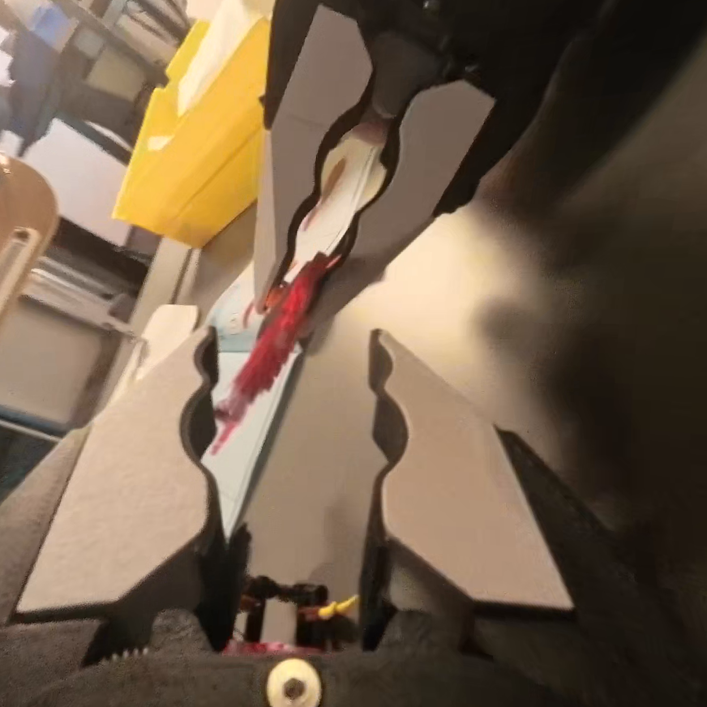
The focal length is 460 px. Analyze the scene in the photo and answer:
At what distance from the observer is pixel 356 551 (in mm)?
193

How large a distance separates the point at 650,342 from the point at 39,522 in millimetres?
170

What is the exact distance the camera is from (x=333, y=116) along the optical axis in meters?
0.159

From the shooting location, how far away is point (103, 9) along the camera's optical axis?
6.500 feet

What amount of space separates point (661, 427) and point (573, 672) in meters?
0.106

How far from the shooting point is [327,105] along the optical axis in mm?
158

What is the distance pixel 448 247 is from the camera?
239 mm

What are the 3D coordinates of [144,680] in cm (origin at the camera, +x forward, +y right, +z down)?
(4.6, -2.4, 3.6)

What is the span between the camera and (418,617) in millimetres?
61

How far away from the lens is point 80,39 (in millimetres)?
1869

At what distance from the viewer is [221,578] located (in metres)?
0.192

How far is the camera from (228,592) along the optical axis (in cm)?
18.4

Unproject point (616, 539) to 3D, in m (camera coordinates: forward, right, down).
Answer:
(0.136, 0.073, 0.053)

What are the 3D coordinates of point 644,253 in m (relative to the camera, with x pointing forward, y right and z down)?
(0.170, 0.096, -0.033)
